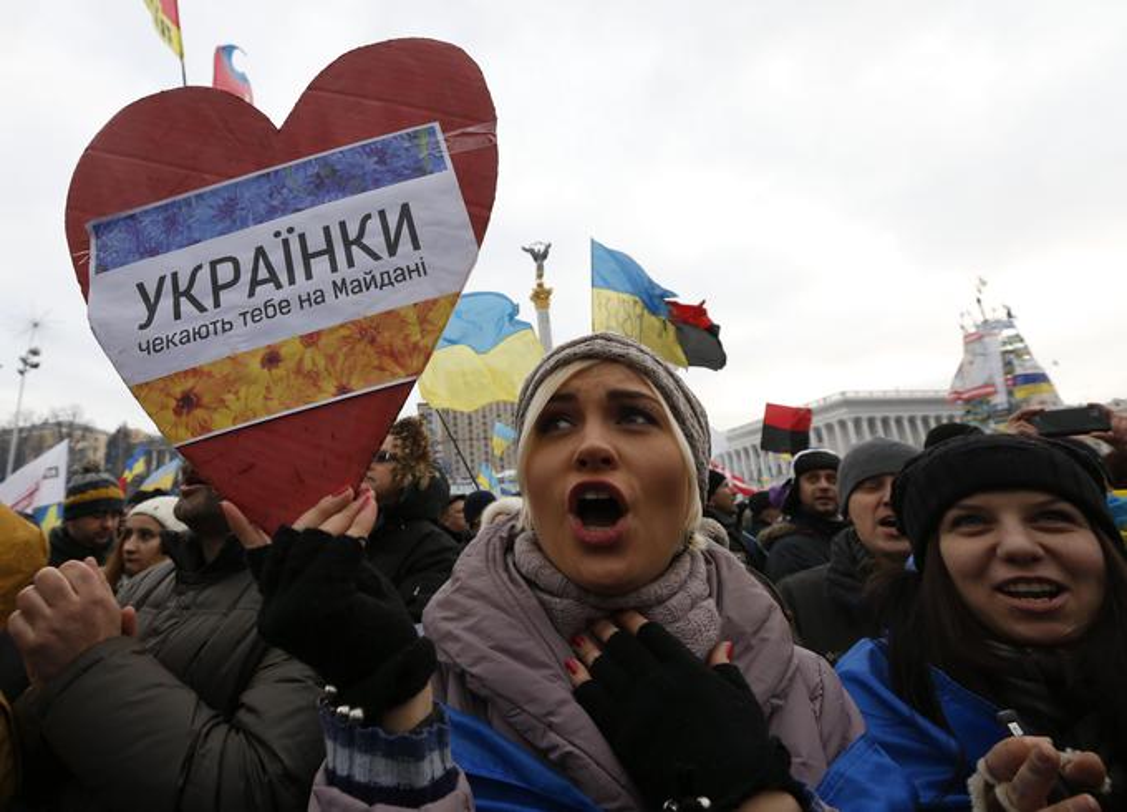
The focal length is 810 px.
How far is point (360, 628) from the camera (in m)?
0.538
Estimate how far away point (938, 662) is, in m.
0.844
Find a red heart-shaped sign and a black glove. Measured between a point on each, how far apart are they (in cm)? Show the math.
Red heart-shaped sign: at (249, 146), depth ≈ 68.8 cm
Black glove: at (682, 723), depth ≈ 61.5 cm
Difference across the image ≈ 58.4 cm
Depth difference = 68.8 - 61.5 = 7.3 cm
Straight-line distance = sqrt(difference across the image^2 + depth difference^2) = sqrt(58.4^2 + 7.3^2) = 58.9 cm
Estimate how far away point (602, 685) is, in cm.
64.9
